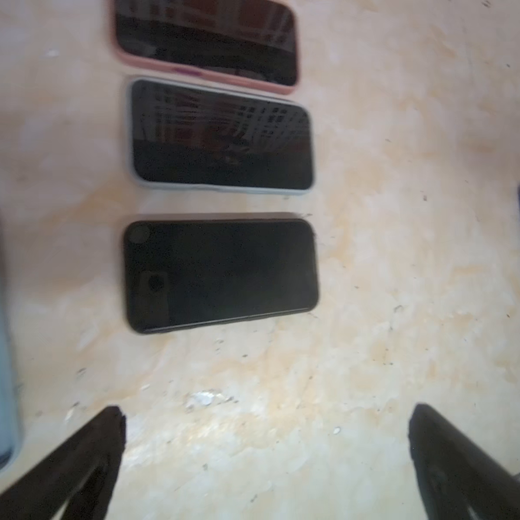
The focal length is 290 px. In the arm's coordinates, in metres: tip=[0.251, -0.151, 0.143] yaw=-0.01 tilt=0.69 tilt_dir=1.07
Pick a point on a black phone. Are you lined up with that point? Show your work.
Black phone: pixel (206, 271)
Spot straight below the gripper: (198, 354)
Offset right in the image ≈ 0.003 m
Offset up in the image ≈ 0.057 m
Image right, in the arm's axes = (cos(yaw), sin(yaw)) = (cos(-0.01), sin(-0.01)) = (1.000, -0.010)
Image up, in the arm's axes = (-sin(yaw), cos(yaw)) = (0.010, 1.000)
Move = offset right × image right + offset up × image up = 0.003 × (1.000, -0.010) + 0.057 × (0.010, 1.000) = (0.004, 0.057) m
Target = tip + move = (0.251, -0.151) + (0.004, 0.057) = (0.255, -0.094) m
Length of the move = √(0.004² + 0.057²) = 0.057 m
Lined up (within 0.02 m)? 0.057 ≥ 0.02, so no
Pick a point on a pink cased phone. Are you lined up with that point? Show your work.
Pink cased phone: pixel (230, 42)
Spot straight below the gripper: (198, 354)
Offset right in the image ≈ 0.018 m
Offset up in the image ≈ 0.229 m
Image right, in the arm's axes = (cos(yaw), sin(yaw)) = (cos(-0.01), sin(-0.01)) = (1.000, -0.010)
Image up, in the arm's axes = (-sin(yaw), cos(yaw)) = (0.010, 1.000)
Move = offset right × image right + offset up × image up = 0.018 × (1.000, -0.010) + 0.229 × (0.010, 1.000) = (0.020, 0.229) m
Target = tip + move = (0.251, -0.151) + (0.020, 0.229) = (0.271, 0.078) m
Length of the move = √(0.020² + 0.229²) = 0.230 m
Lined up (within 0.02 m)? 0.230 ≥ 0.02, so no
